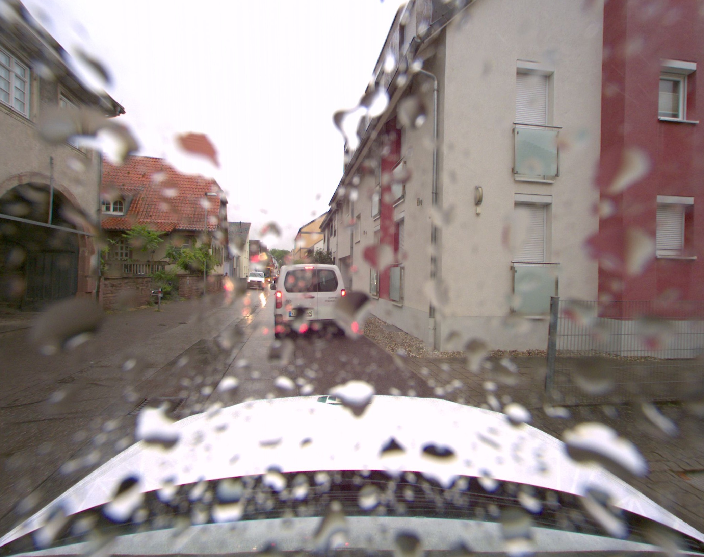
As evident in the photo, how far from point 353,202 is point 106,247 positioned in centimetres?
1081

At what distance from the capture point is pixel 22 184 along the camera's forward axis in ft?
24.6

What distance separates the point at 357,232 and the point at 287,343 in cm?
964

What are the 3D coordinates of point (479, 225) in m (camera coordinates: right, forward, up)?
(2.63, 6.88, 1.10)

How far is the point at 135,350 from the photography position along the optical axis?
20.3 feet

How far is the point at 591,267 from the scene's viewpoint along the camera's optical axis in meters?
7.36

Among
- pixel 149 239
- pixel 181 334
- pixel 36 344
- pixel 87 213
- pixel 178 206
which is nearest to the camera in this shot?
pixel 36 344

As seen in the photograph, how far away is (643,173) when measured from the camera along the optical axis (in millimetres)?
6902

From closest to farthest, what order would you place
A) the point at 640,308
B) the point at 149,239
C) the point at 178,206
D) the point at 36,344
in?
the point at 36,344 < the point at 640,308 < the point at 149,239 < the point at 178,206

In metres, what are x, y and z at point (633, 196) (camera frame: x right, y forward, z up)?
(5.72, 6.86, 1.65)

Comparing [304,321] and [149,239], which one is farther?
[149,239]

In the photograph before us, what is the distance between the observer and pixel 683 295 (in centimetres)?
712

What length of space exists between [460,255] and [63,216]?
12116 millimetres

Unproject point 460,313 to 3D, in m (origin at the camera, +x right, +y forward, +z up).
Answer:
(2.22, 6.83, -0.70)

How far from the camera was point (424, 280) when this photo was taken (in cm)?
757

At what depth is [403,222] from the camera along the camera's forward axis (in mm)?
9521

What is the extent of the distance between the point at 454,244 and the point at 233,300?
48.6ft

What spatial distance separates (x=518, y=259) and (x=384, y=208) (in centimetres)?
502

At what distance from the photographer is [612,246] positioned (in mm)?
7064

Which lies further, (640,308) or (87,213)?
(87,213)

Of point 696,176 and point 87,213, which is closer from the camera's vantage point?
point 696,176

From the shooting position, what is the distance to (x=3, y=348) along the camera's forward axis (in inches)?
224

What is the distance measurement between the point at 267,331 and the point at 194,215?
1704 cm
